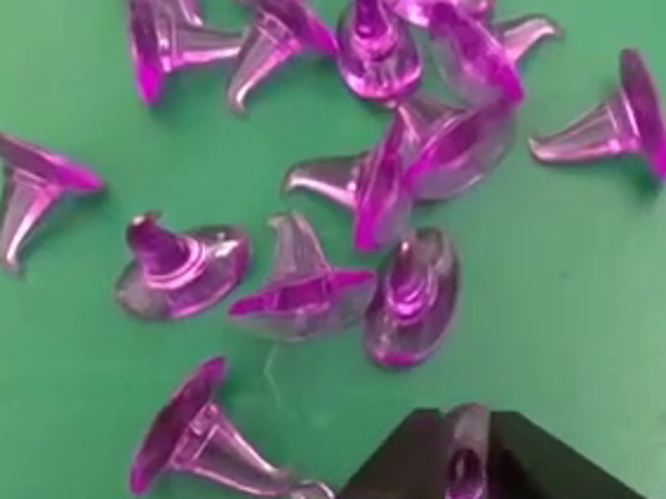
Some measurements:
Q1. How far away does the point at (217,64) sit from the point where this was shot (cm)? Just the number.
A1. 15.2

Q2. What is the distance between the camera and the point at (300,460) (cm)? Just the number.
A2. 12.1

Q3. So how far away from us is the point at (504,406) in this picture (cm)? Just the number.
A3. 12.0

Q4. Which has more distance from the camera: the point at (573,318) or the point at (196,154)?
A4. point at (196,154)

Q5. Give me the range from the camera to the point at (15,420). Measure in cm. Just the number.
A5. 13.1

Q6. Along the viewing direction, how far away is the point at (495,222) (cm)? Just the number.
A6. 13.2

Q7. What's the as-the-crow-flies distance from the point at (300,460) to the point at (15,420) (cm)? Just the number.
A7. 4.9

